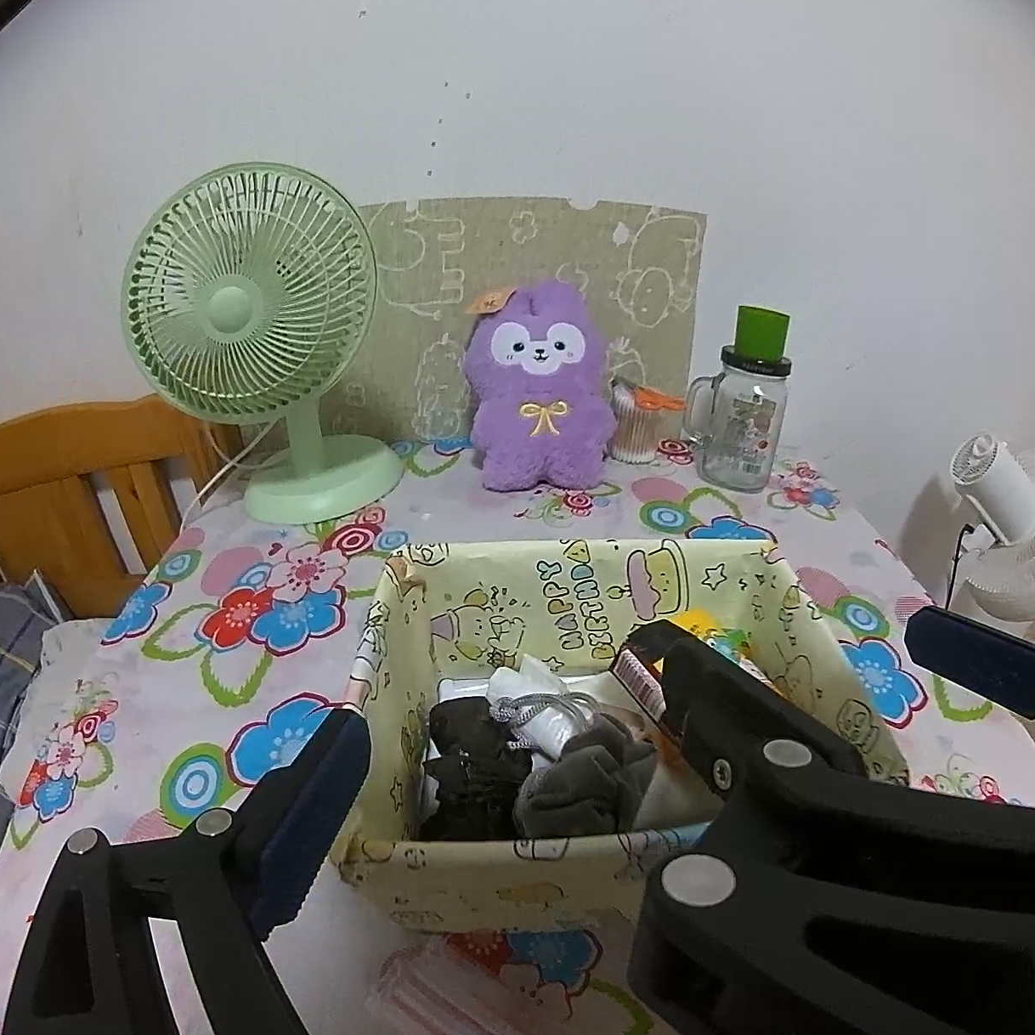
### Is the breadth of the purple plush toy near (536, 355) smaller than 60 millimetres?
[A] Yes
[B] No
B

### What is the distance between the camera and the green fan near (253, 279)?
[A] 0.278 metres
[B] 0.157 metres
A

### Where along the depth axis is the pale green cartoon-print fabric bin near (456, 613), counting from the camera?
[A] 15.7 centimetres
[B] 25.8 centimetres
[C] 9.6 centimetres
B

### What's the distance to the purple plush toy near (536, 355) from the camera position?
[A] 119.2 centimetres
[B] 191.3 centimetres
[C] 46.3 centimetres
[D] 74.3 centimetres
C

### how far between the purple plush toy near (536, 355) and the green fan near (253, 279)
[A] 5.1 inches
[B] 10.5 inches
B

